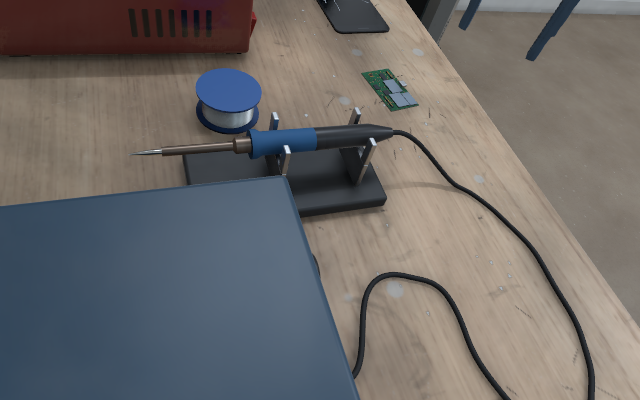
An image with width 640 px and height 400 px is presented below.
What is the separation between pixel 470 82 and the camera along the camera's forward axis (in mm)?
1938

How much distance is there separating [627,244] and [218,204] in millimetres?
1746

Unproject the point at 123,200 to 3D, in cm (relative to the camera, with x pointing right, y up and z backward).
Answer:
(-9.1, 0.0, -20.2)

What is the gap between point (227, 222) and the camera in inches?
8.13

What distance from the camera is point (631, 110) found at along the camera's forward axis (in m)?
2.079

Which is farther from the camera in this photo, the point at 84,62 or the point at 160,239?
the point at 84,62

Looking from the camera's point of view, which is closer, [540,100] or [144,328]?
[144,328]

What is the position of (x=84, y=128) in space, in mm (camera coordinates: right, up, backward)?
(-184, 56, -341)

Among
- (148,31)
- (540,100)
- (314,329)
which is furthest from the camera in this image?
(540,100)

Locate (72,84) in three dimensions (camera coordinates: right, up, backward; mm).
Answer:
(-207, 97, -366)

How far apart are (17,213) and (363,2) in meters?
0.470

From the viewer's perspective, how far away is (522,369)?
0.297m

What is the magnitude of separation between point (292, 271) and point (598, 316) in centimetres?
27.1

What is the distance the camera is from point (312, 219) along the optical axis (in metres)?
0.335

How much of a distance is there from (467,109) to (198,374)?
0.391m

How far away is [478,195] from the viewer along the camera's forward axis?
1.270 ft

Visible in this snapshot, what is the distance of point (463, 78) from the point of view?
1.946 m

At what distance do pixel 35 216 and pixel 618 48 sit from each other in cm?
300.6

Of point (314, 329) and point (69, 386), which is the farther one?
point (314, 329)

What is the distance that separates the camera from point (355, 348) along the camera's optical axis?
0.923 feet

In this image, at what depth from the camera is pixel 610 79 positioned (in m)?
2.217

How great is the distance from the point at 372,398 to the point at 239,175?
17.9cm

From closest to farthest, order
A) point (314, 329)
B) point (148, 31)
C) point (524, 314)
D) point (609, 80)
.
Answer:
point (314, 329), point (524, 314), point (148, 31), point (609, 80)
